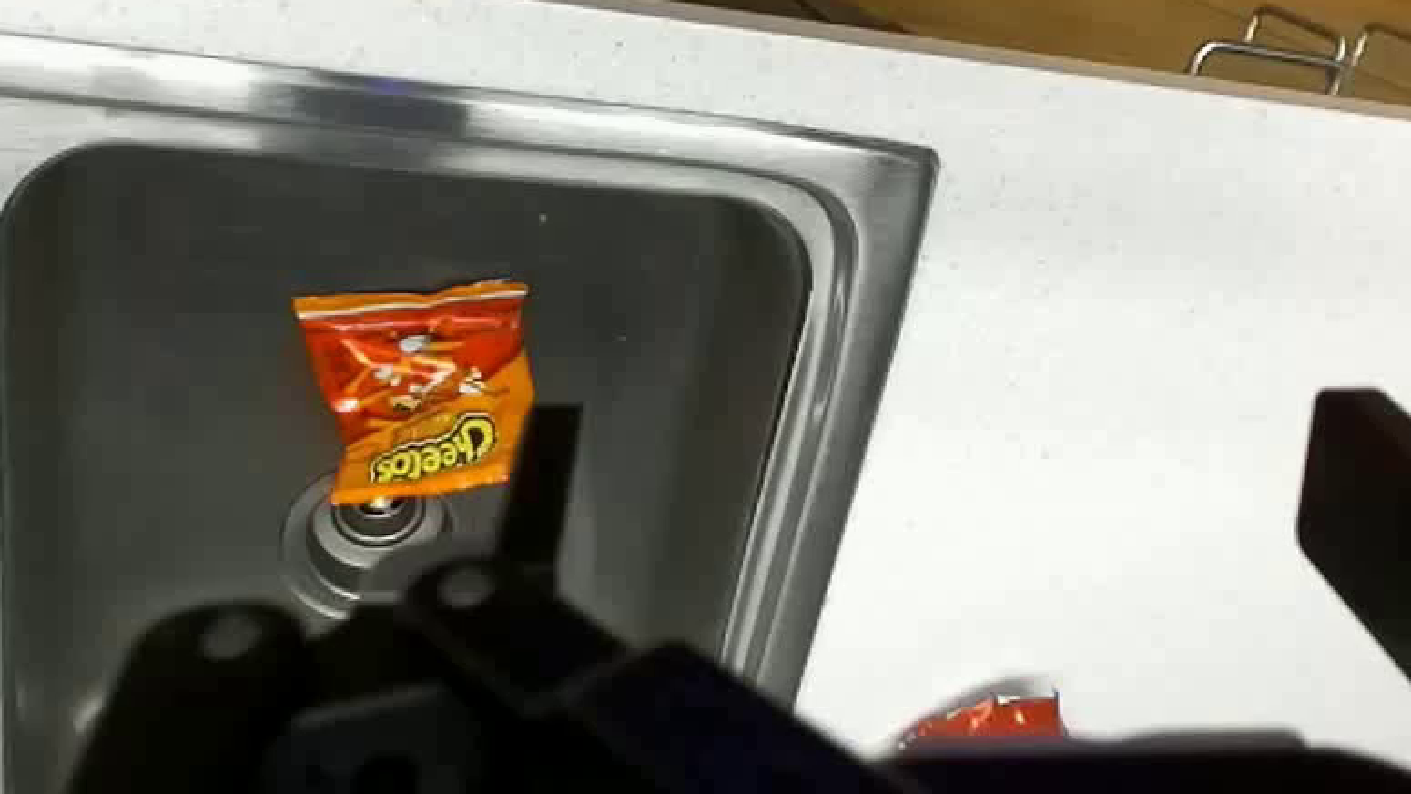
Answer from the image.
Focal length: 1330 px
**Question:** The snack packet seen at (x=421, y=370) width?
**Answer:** Just about 11.3 centimetres.

